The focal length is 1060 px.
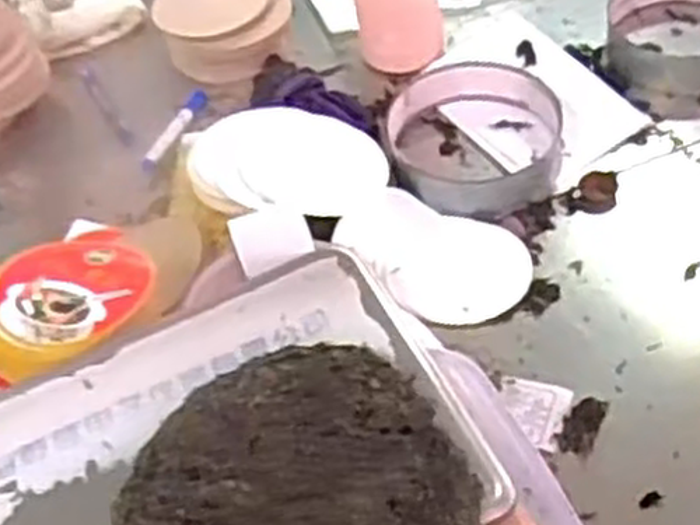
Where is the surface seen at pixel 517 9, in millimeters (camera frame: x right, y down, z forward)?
(206, -309, 1314)

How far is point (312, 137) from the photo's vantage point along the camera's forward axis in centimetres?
112.8

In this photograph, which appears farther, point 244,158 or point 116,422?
point 244,158

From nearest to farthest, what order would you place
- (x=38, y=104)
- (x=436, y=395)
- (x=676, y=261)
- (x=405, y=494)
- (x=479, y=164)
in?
(x=405, y=494) → (x=436, y=395) → (x=676, y=261) → (x=479, y=164) → (x=38, y=104)

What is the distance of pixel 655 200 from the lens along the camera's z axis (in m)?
1.086

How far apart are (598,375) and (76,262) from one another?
47.3cm

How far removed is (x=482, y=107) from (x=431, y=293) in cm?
27.7

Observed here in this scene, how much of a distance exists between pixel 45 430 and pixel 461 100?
0.707 metres

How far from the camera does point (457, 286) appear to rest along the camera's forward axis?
3.387ft

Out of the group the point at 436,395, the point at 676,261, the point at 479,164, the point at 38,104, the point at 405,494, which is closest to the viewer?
the point at 405,494

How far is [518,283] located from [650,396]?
178 millimetres

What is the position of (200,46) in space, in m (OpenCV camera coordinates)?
(-0.167, -0.242, 1.243)

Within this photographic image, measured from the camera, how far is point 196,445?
1.920 feet

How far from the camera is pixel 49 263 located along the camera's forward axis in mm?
938

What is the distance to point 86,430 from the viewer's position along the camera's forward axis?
2.058 ft

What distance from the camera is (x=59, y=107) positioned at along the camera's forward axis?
128.3 cm

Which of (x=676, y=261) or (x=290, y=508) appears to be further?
(x=676, y=261)

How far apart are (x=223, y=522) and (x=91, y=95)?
84.7cm

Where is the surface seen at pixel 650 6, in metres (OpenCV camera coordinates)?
(0.357, -0.303, 1.261)

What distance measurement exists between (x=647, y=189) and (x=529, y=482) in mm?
493

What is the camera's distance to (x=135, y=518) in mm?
562

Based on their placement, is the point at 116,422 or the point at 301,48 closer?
the point at 116,422

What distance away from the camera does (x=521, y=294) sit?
1020mm
